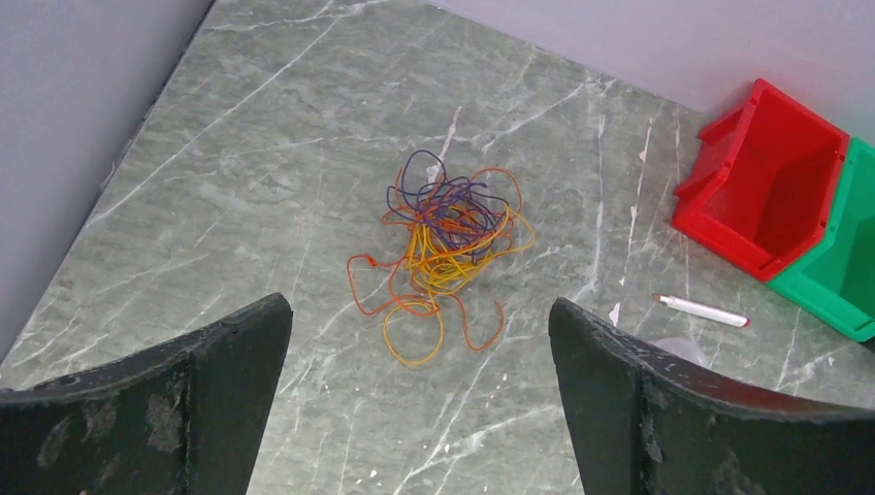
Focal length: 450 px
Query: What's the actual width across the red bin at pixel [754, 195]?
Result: about 5.9 inches
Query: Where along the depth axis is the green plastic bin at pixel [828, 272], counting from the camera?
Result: about 20.4 inches
